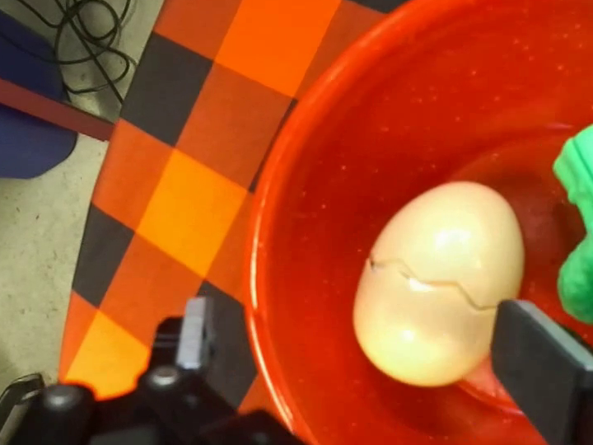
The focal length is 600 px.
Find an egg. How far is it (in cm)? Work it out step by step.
Location: (445, 260)
Opposite edges: (392, 377), (486, 186)
Size in the image = sqrt((486 - 392)^2 + (377 - 186)^2) = 213 px
Physical size ≈ 6.5 cm
Depth = focal length * physical size / size in the image = 600 * 6.5 / 213 = 18.3 cm
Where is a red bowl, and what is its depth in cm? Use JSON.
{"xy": [544, 46], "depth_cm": 17.6}
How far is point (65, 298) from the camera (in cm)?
132.0
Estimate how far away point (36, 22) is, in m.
1.354
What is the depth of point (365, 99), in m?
0.187
